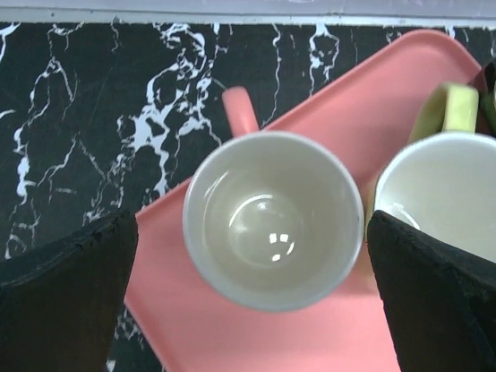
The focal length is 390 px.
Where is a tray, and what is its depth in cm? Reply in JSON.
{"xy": [349, 123], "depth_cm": 29.1}
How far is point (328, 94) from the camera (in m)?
0.289
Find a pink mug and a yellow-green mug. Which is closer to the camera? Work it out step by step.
Pink mug: pixel (272, 249), depth ≈ 25.4 cm
Yellow-green mug: pixel (466, 204), depth ≈ 18.8 cm
Compare the depths: 18.8 < 25.4
Closer to the camera: yellow-green mug
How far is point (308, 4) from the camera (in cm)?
31.4
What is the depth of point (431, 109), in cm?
22.1
